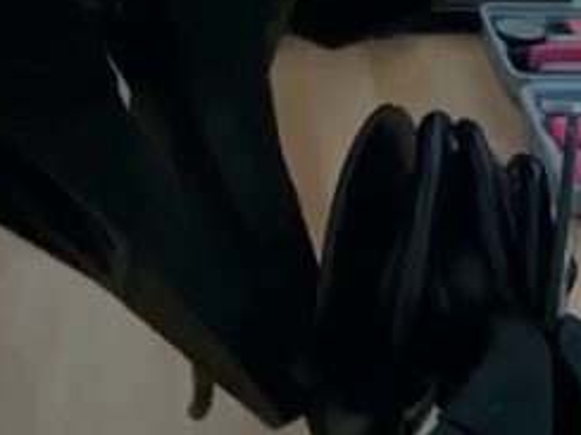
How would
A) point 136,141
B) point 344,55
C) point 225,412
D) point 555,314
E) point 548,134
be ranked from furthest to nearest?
point 344,55 > point 548,134 > point 225,412 > point 136,141 > point 555,314

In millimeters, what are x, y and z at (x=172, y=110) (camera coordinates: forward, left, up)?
(134, 18, 17)

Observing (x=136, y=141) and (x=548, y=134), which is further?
(x=548, y=134)

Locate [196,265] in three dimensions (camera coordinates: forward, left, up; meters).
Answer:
(0.128, 0.014, -0.007)

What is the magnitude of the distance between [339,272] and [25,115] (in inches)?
2.04

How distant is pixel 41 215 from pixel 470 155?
0.07 metres

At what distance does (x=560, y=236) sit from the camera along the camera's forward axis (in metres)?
0.12

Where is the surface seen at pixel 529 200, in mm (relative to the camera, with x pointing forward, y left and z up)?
(121, -38, 3)

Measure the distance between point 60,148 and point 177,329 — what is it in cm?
3.3

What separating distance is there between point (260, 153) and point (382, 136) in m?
0.02

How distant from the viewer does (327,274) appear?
0.13m

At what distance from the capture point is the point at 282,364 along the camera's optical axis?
12.8 cm

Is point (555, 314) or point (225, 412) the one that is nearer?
point (555, 314)

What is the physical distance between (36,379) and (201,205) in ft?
0.83

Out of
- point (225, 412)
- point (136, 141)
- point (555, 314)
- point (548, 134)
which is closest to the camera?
point (555, 314)

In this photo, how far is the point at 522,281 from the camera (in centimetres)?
11.6

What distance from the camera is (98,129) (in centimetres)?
12.7

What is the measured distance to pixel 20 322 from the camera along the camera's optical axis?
38.4 cm

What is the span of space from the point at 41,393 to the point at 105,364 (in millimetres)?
26

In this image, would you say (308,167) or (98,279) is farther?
(308,167)

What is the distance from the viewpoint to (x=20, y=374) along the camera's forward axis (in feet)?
1.18

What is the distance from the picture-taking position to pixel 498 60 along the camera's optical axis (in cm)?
54.3

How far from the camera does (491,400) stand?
0.250 feet
